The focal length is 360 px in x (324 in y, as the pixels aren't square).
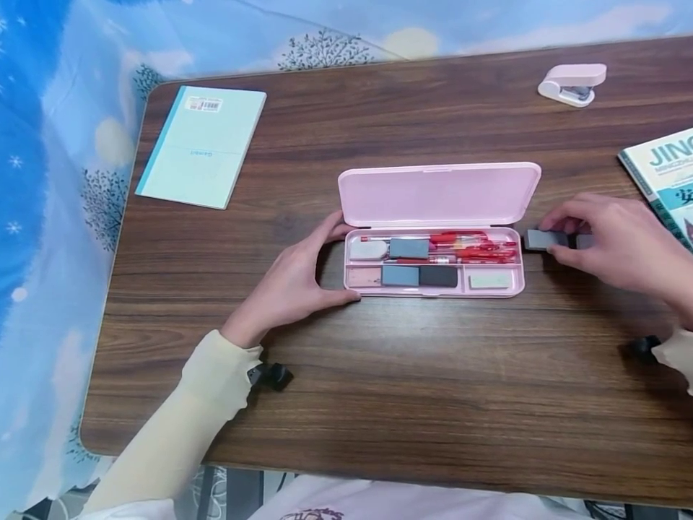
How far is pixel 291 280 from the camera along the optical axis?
14.35 inches

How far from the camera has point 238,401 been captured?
1.182 ft

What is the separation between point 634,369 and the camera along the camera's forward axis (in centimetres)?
39.7

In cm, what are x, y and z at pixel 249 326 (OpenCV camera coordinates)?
(-9.6, 7.3, 35.2)

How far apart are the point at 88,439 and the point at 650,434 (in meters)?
0.620

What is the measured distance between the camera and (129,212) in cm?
50.7

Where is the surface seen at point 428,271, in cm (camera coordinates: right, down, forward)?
(9.6, 1.5, 42.9)

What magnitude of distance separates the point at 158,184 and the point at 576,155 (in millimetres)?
557

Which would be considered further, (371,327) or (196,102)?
(196,102)

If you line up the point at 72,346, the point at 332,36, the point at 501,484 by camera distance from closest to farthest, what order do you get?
1. the point at 501,484
2. the point at 72,346
3. the point at 332,36

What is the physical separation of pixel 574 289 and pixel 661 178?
17.4 centimetres

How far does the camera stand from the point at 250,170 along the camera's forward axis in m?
0.504

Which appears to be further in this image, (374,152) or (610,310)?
(374,152)

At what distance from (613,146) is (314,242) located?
15.68 inches

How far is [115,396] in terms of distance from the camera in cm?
43.2

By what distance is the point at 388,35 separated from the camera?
1.650ft

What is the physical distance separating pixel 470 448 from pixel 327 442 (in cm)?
15.3

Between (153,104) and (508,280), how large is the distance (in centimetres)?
58.3

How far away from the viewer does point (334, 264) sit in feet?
1.487

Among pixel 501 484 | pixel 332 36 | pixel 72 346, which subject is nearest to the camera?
pixel 501 484

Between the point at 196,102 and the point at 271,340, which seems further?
the point at 196,102

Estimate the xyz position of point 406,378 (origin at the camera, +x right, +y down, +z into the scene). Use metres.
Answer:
(0.068, 0.150, 0.415)

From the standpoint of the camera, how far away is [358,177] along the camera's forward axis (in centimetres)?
38.6
